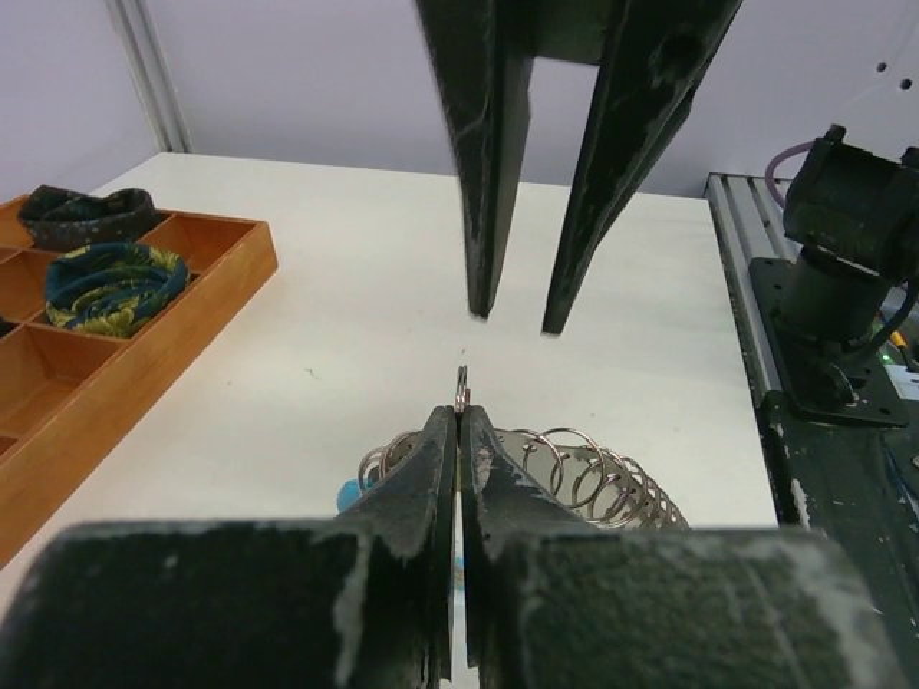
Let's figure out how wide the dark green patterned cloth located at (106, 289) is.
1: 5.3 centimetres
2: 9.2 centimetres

2

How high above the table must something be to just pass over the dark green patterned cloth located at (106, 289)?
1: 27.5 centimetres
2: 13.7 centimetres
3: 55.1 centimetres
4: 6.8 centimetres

4

